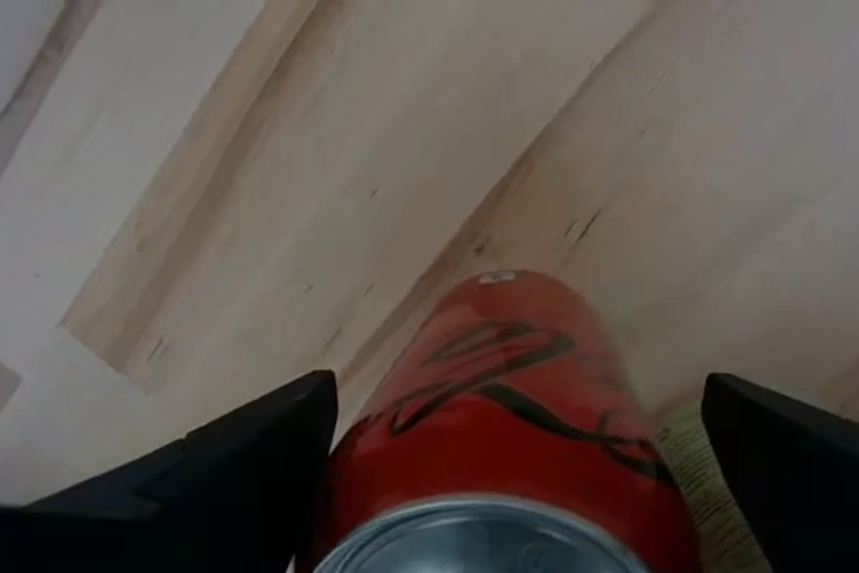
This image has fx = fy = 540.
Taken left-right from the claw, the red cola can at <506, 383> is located 0.2in to the left.
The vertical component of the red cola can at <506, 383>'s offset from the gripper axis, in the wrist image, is 0.5in up.
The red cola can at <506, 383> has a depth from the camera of 3.4in.
